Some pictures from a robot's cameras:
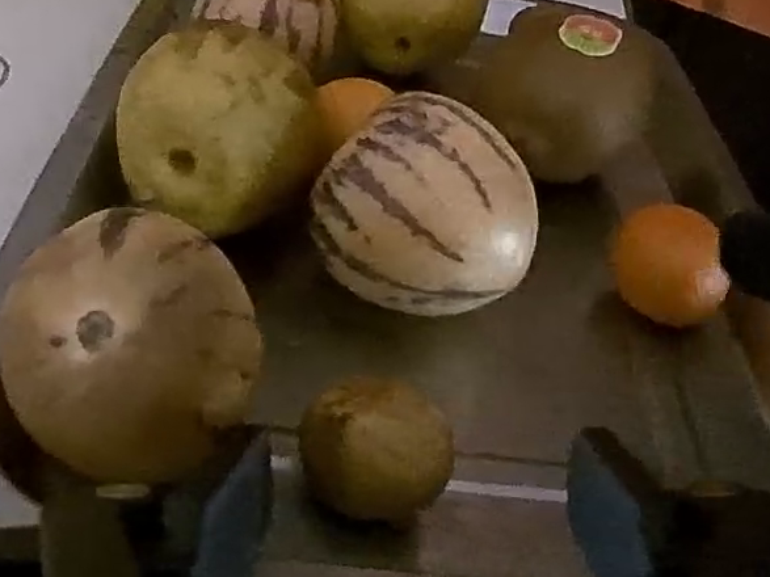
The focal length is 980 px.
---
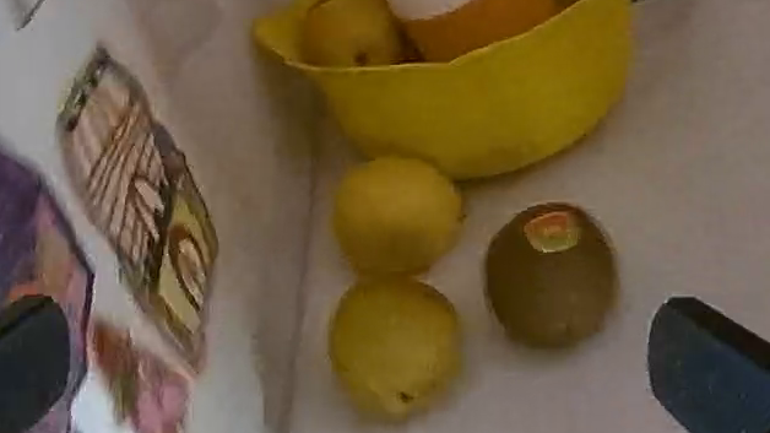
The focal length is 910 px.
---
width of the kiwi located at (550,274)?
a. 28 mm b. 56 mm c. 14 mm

b

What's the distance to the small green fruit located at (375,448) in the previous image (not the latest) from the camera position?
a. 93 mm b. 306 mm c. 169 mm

c

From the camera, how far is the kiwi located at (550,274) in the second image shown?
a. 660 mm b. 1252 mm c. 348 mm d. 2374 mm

c

